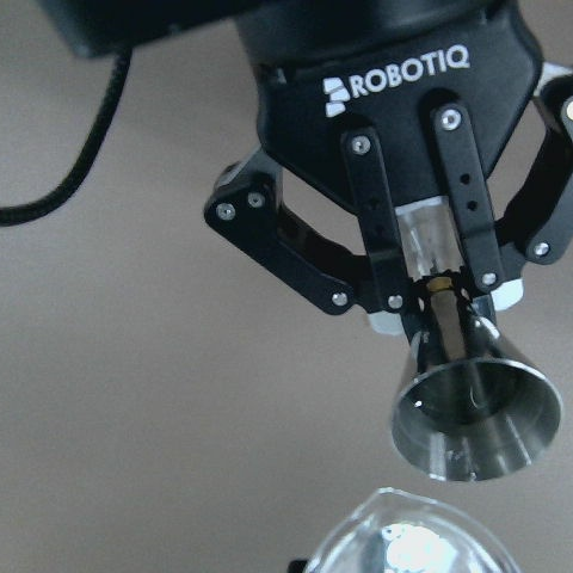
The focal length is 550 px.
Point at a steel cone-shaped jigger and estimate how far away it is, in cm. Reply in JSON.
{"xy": [476, 412], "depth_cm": 16.8}
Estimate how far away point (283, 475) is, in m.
0.403
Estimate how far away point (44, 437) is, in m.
0.387
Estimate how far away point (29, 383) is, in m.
0.378
